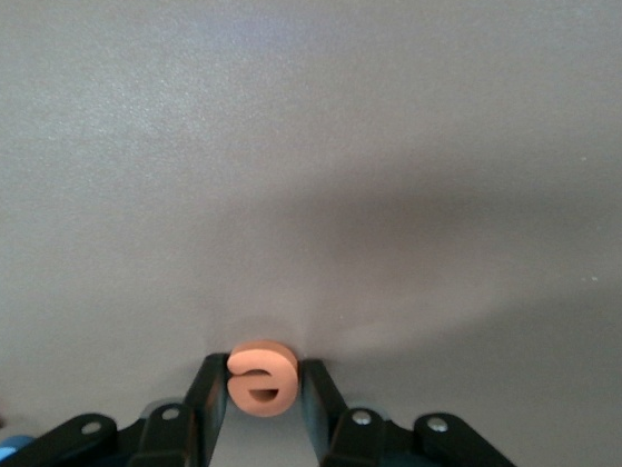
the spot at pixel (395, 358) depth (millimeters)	153
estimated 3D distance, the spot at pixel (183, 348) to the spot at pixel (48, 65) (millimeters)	109
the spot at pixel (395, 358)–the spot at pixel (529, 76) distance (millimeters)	103
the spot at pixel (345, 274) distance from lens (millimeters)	149
